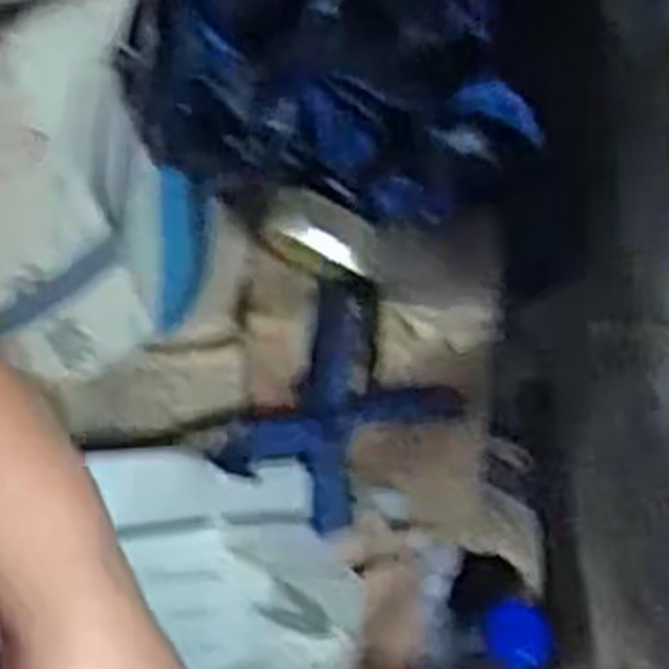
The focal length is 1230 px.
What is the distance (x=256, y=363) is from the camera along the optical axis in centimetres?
53.9

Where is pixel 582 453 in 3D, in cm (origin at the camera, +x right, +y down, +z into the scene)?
(13.0, 6.4, 68.3)

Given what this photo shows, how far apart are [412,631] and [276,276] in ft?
0.71

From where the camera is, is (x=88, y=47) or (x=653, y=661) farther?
(x=653, y=661)

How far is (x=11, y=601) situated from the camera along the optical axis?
13.71 inches

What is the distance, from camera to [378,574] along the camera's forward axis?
625mm

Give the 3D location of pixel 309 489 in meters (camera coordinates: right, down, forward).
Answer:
(-0.013, 0.073, 0.580)

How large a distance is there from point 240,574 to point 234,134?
0.21 metres

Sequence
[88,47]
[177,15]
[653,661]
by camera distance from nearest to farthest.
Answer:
[88,47] < [177,15] < [653,661]

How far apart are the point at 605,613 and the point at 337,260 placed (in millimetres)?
250

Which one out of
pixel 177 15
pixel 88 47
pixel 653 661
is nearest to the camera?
pixel 88 47

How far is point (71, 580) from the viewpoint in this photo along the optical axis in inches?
13.86

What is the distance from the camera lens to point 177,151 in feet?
1.83

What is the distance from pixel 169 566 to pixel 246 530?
41 millimetres

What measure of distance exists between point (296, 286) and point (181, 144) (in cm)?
8.5

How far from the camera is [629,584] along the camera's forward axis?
2.155 ft

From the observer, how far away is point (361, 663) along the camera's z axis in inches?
25.72

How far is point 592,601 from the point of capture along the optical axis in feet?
2.16

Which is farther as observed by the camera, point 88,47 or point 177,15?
point 177,15

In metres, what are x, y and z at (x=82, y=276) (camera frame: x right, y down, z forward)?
(-0.099, -0.023, 0.473)

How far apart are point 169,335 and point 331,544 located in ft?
0.45

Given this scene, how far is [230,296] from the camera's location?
55.1cm
